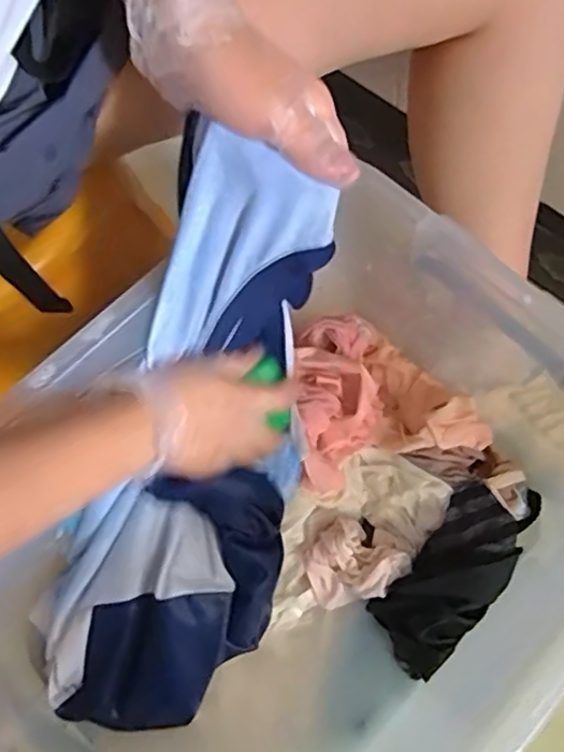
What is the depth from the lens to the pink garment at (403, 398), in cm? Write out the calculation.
Edges: (302, 427), (490, 427)
True size across the view ≈ 16.8 cm
Apparent size = 490 - 302 = 188 px
Focal length ≈ 660 px
Distance from the camera = focal length * true size / apparent size = 660 * 16.8 / 188 = 59.0 cm
